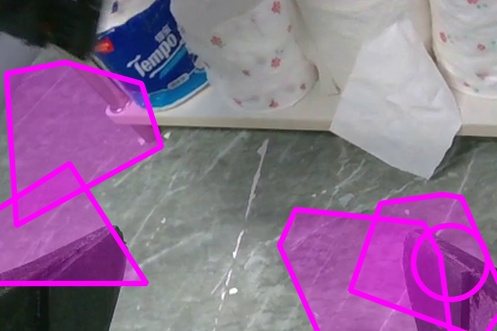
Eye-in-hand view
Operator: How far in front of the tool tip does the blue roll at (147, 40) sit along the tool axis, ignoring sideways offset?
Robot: 30.0 centimeters
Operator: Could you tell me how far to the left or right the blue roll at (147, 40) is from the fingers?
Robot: left by 12.4 centimeters
